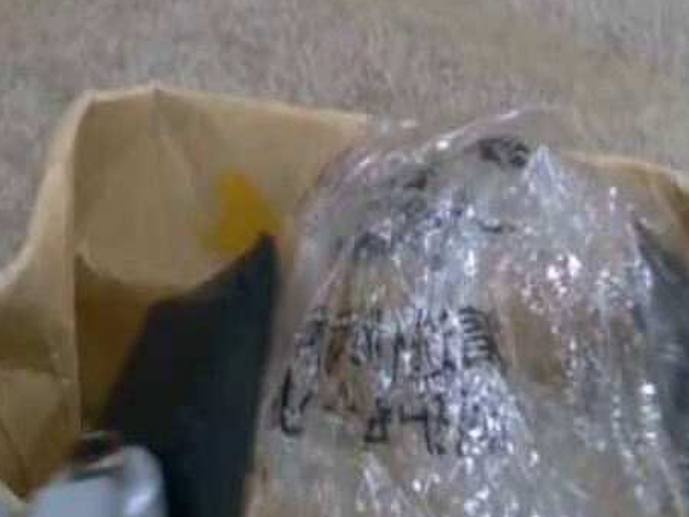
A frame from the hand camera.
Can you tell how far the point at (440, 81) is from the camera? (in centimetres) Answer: 29.3
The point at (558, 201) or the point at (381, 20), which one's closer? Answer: point at (558, 201)
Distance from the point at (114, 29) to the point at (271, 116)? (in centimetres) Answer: 15.6
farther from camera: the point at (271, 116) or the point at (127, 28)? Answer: point at (127, 28)
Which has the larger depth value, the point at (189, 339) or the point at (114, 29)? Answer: point at (114, 29)
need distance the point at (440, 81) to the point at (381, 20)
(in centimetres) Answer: 3.6
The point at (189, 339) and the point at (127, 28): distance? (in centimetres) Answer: 21.7
